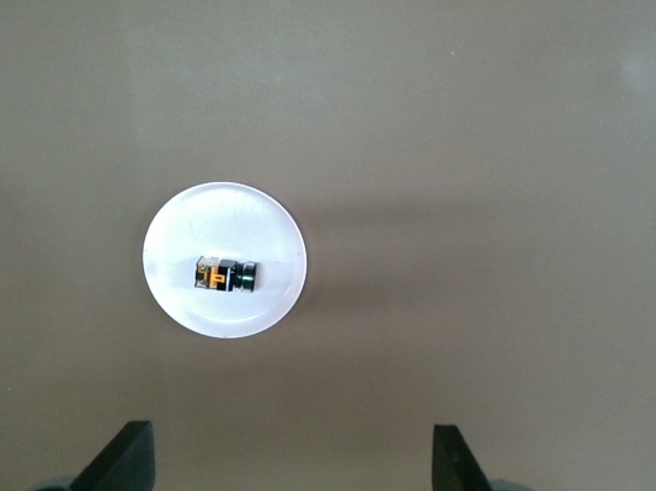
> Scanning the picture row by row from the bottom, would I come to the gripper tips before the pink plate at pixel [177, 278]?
Yes.
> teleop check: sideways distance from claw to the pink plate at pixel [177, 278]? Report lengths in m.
Looks like 0.163 meters left.
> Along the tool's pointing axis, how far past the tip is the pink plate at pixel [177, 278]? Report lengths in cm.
Approximately 39.8 centimeters.
